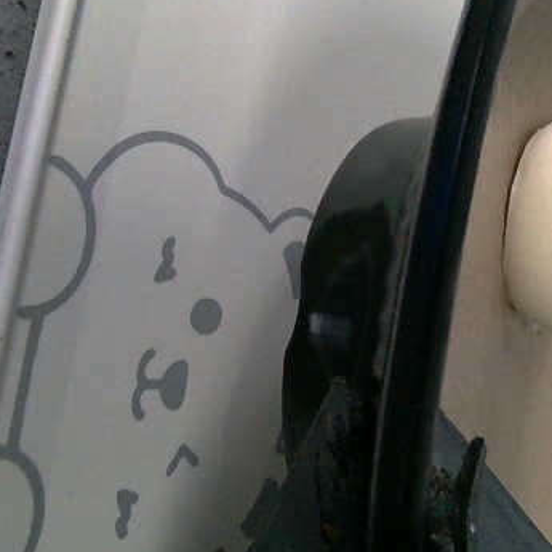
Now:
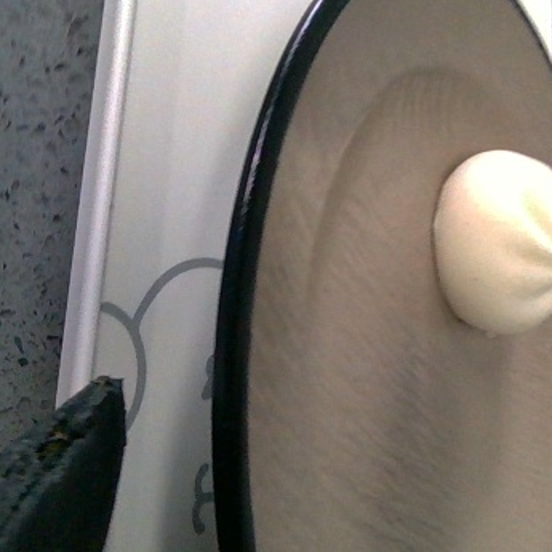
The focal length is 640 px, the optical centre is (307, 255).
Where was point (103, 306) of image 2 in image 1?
[52, 159]
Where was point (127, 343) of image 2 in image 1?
[76, 204]
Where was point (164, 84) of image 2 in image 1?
out of view
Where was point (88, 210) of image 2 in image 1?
[45, 48]
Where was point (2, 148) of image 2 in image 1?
out of view
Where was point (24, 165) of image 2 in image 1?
out of view
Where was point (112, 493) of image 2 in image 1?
on the gripper
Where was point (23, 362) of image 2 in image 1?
out of view
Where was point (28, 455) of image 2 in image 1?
on the gripper
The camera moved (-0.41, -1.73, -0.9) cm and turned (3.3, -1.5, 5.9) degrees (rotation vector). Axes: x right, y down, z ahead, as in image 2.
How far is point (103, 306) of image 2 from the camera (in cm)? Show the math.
Same point in image 1: (52, 159)
Lens distortion: small
With the camera's turn undone = (52, 159) rotated by (-3.3, 1.5, -5.9) degrees = (66, 222)
Shift in y = 222 − 306 = -84 px
Pixels from centre = 222 − 255 = -33 px
Depth = (focal length × move down − pixels from centre × move ahead) ÷ shift = (640 × (-1.73) − (-33) × (-0.9)) ÷ (-84) = (-1107.2 − 29.7) ÷ (-84) = -1136.9 ÷ (-84) = 13.5 cm
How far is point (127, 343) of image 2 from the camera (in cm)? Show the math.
Same point in image 1: (76, 204)
Lens distortion: small
With the camera's turn undone = (76, 204) rotated by (-3.3, 1.5, -5.9) degrees = (93, 264)
Shift in y = 264 − 343 = -79 px
Pixels from centre = 264 − 255 = 9 px
Depth = (focal length × move down − pixels from centre × move ahead) ÷ shift = (640 × (-1.73) − 9 × (-0.9)) ÷ (-79) = (-1107.2 − (-8.1)) ÷ (-79) = -1099.1 ÷ (-79) = 13.9 cm
